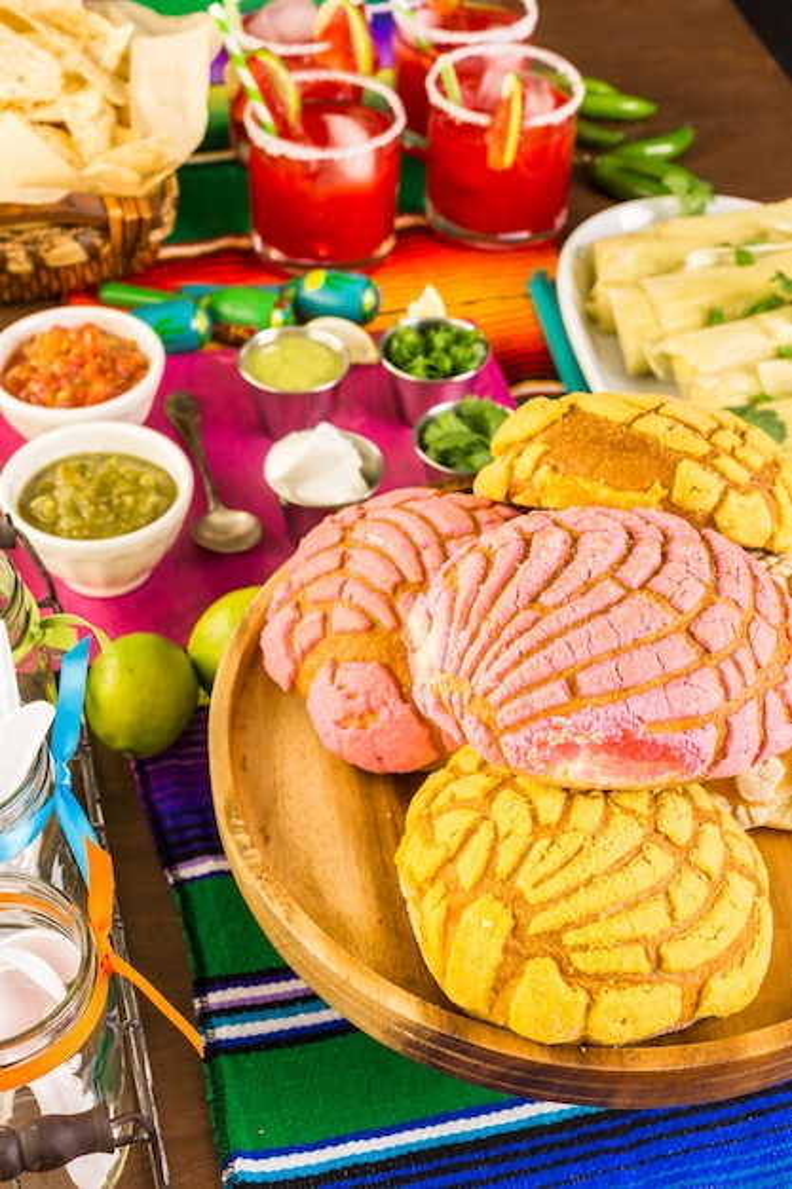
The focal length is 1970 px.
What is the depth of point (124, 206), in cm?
100.4
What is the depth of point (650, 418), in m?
0.748
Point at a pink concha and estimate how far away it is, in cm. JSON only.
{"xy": [367, 622], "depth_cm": 73.4}
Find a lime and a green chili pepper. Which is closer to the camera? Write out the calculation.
Lime: pixel (141, 694), depth ≈ 79.9 cm
Green chili pepper: pixel (650, 179), depth ≈ 112.2 cm
Comparison: 79.9 < 112.2
Closer to the camera: lime
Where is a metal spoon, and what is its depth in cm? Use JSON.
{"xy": [217, 515], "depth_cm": 92.5}
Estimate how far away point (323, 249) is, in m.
1.074
